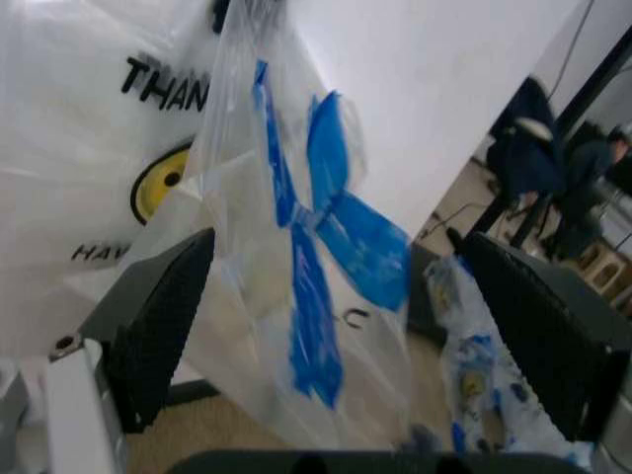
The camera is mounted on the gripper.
Operator: Depth to the surface at 133,31, please. In centimetres, please. No need to be exact. Answer in a sentence.
Robot: It's 24 cm away.
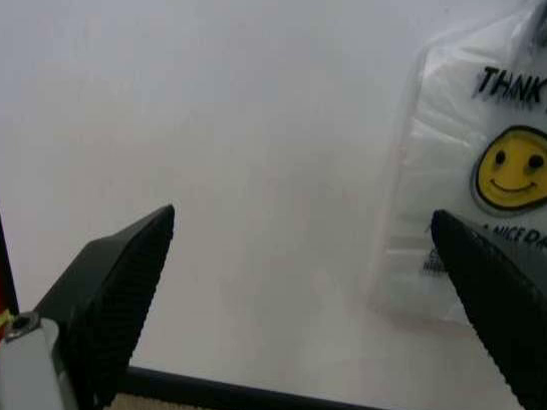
Operator: Depth to the surface at 18,300, please. In centimetres, please. No need to be exact. Answer in a sentence.
Robot: It's 61 cm away.
